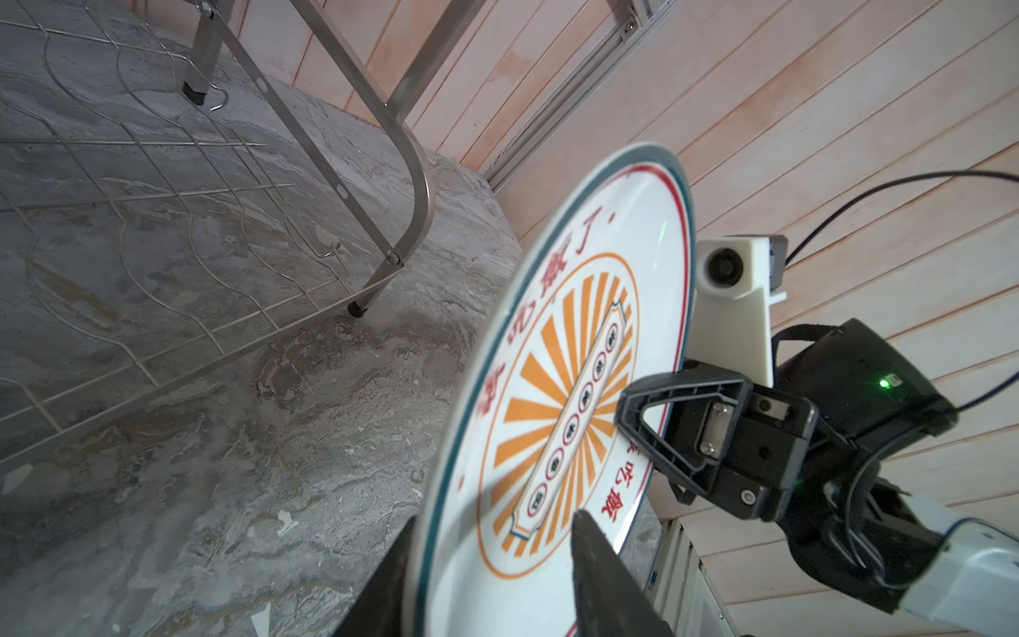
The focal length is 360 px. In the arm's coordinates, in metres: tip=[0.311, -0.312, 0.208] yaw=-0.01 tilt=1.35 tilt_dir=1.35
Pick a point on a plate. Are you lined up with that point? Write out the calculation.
Plate: pixel (589, 321)
Where the gripper would land if it went straight down: (501, 527)
Offset right in the image ≈ 0.005 m
Offset up in the image ≈ 0.051 m
Image right, in the arm's axes = (cos(yaw), sin(yaw)) = (cos(-0.01), sin(-0.01)) = (1.000, -0.010)
Image up, in the arm's axes = (-sin(yaw), cos(yaw)) = (0.010, 1.000)
Move = offset right × image right + offset up × image up = 0.005 × (1.000, -0.010) + 0.051 × (0.010, 1.000) = (0.006, 0.051) m
Goal = tip + move = (0.311, -0.312) + (0.006, 0.051) = (0.317, -0.261) m
Distance to move = √(0.006² + 0.051²) = 0.051 m
Lined up (within 0.02 m)? 0.051 ≥ 0.02, so no
